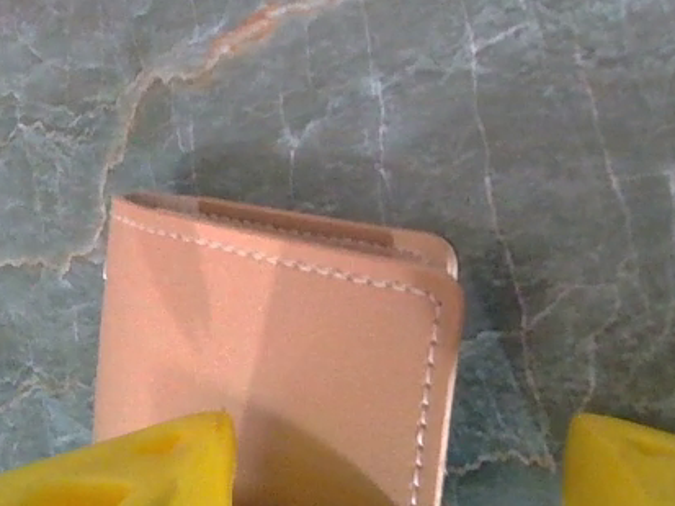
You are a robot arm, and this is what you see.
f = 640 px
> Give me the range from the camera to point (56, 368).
About 17 cm
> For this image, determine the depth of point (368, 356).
About 9 cm
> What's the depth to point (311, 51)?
About 12 cm
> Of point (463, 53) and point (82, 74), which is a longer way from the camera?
Point (82, 74)
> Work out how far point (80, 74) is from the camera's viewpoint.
About 16 cm
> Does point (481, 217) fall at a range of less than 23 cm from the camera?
Yes
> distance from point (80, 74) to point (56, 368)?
About 8 cm
